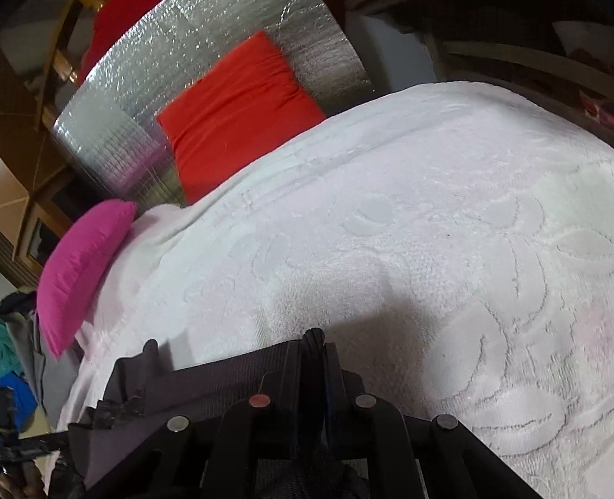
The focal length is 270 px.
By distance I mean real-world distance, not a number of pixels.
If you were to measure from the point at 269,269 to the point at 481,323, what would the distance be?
0.18m

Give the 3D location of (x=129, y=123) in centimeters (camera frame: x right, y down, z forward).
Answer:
(-59.3, -44.7, 67.5)

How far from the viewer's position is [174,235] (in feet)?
1.61

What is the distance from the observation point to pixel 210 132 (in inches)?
23.36

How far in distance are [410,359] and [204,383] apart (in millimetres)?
146

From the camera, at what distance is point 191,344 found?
23.3 cm

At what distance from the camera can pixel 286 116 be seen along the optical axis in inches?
21.78

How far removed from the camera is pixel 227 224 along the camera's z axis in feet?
1.21

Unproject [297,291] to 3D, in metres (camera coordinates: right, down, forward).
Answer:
(-0.008, 0.033, 0.209)

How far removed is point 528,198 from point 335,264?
0.17m

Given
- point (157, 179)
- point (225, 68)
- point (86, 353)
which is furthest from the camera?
point (157, 179)

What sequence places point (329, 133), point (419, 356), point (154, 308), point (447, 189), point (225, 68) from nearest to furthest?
point (419, 356), point (447, 189), point (154, 308), point (329, 133), point (225, 68)

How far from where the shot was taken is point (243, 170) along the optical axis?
0.50 metres

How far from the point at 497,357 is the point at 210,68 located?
0.87 m

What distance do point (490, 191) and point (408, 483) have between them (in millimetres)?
209

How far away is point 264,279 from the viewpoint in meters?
0.24

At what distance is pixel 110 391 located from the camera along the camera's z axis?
0.722 ft

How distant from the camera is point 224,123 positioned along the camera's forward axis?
58.2cm

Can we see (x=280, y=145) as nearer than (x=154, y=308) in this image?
No

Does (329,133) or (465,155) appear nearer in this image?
(465,155)

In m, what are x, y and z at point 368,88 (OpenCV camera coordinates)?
(0.185, -0.498, 0.692)

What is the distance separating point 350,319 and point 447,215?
10.9cm

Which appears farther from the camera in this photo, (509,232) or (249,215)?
(249,215)
